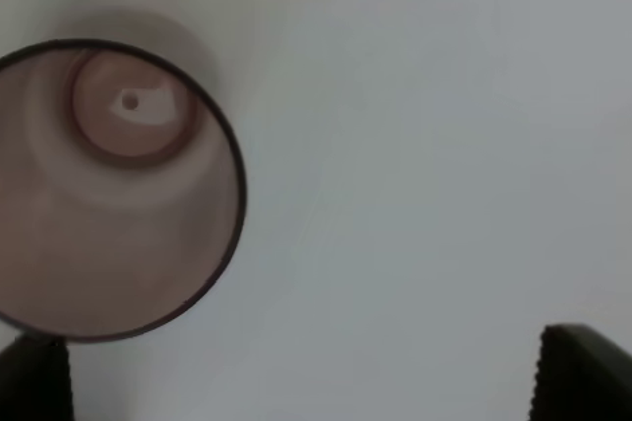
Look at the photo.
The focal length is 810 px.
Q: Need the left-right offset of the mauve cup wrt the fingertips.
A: About 6.5 centimeters to the left, I think.
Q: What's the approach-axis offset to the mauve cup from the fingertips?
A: 14.3 centimeters in the pointing direction.
